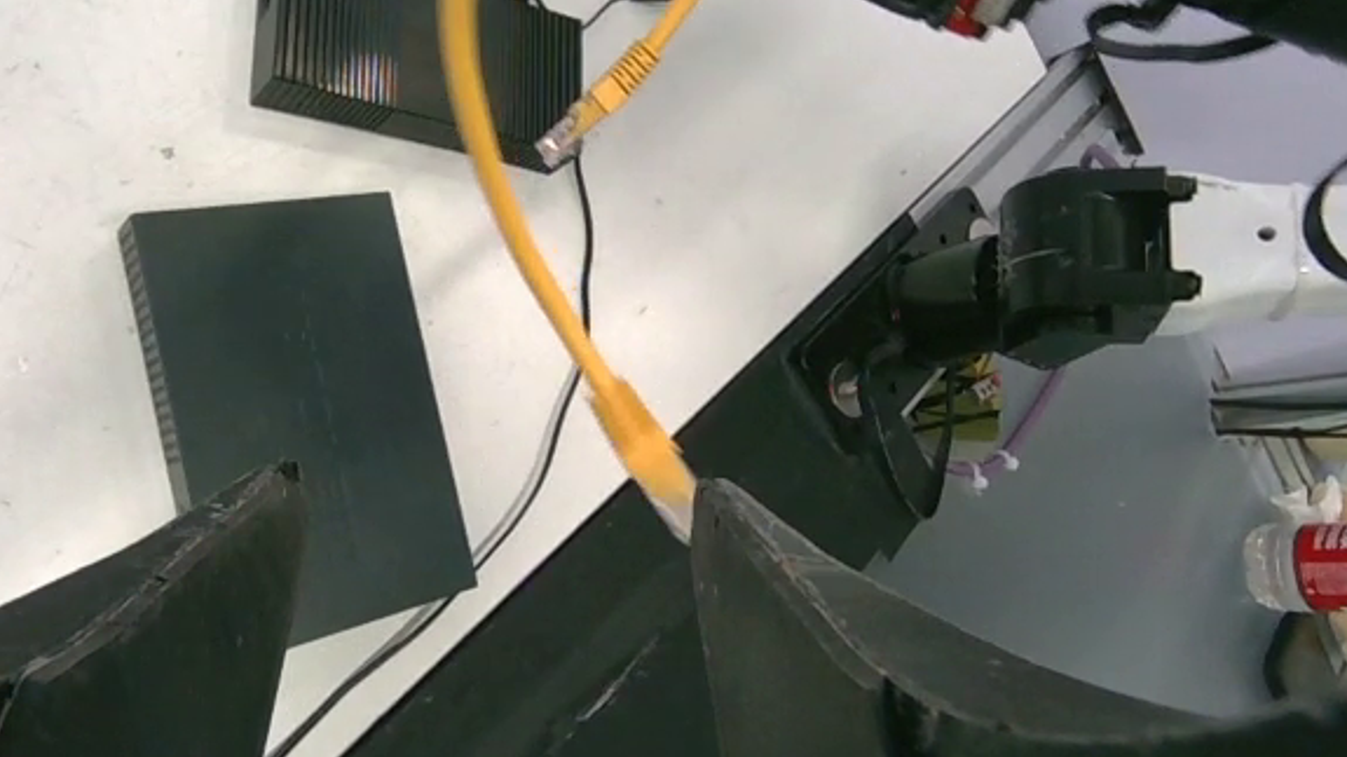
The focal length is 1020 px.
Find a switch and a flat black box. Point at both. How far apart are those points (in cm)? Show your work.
Switch: at (408, 24), depth ≈ 40.9 cm
Flat black box: at (291, 366), depth ≈ 36.6 cm
Gap in the image plane ≈ 14.4 cm
Depth gap = 40.9 − 36.6 = 4.3 cm
Straight-line distance = √(gap in the image plane² + depth gap²) = √(14.4² + 4.3²) = 15.0 cm
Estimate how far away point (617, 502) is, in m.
0.463
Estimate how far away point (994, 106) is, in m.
0.664
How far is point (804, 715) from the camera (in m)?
0.087
